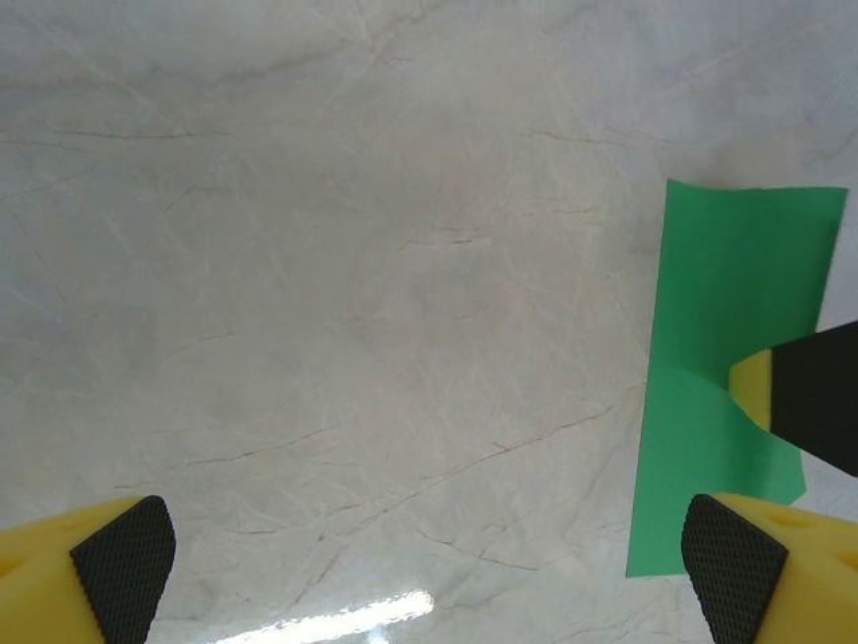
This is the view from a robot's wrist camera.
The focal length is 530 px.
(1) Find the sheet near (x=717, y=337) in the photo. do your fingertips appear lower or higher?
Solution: lower
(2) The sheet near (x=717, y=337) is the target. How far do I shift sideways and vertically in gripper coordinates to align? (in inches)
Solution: 6.1 inches to the right, 2.2 inches down
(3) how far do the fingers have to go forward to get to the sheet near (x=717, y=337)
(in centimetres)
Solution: approximately 17.6 centimetres
